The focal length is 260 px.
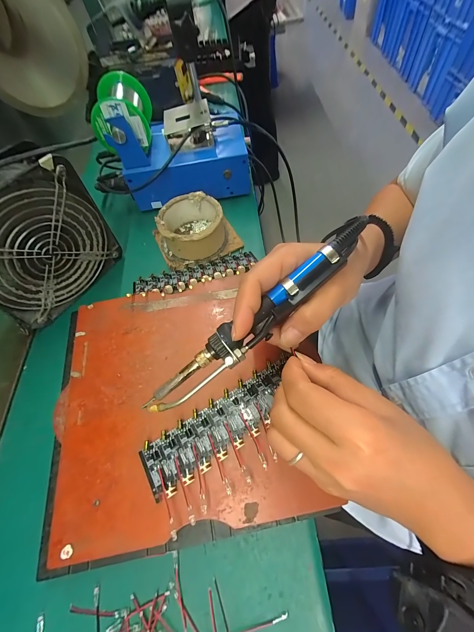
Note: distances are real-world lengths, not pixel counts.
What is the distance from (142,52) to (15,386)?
60.4cm

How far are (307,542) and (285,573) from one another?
1.09 inches

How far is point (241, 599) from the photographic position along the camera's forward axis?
0.653 ft

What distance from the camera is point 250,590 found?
20.2 centimetres

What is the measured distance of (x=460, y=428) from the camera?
18.8 cm

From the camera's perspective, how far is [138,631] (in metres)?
0.193

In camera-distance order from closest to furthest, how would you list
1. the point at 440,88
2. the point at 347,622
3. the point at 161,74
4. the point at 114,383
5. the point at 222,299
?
the point at 114,383
the point at 222,299
the point at 347,622
the point at 161,74
the point at 440,88

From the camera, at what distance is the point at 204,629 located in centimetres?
19.3

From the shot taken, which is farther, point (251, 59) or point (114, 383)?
point (251, 59)

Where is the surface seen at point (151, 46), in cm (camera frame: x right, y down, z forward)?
(-15.7, -49.5, 47.1)

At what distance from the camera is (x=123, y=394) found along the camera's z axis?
245 millimetres

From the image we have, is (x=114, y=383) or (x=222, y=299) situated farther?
(x=222, y=299)

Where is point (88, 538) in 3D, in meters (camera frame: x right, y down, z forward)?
(-0.113, 0.170, 0.196)

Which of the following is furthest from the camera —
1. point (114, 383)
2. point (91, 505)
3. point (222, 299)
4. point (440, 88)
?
point (440, 88)

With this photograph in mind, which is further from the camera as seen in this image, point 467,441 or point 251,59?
point 251,59

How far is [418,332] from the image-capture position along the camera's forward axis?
8.28 inches

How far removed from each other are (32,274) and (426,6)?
2502 millimetres

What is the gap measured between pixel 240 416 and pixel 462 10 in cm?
222.6

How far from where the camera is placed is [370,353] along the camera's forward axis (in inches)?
12.58

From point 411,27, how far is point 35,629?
2.817m

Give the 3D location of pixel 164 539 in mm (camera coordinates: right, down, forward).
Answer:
(-55, 168, 193)

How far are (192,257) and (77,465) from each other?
0.845 ft

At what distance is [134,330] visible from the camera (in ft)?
0.908
